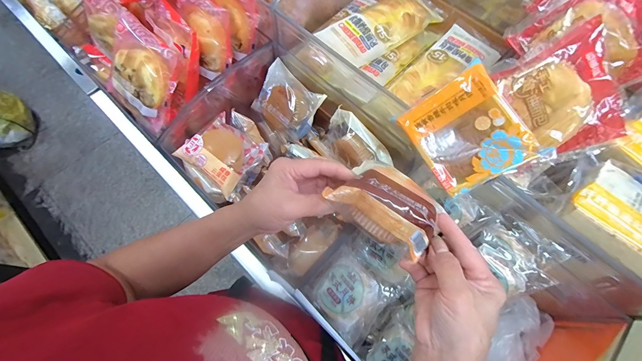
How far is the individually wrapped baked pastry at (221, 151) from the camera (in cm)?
47.4
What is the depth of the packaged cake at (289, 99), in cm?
50.8
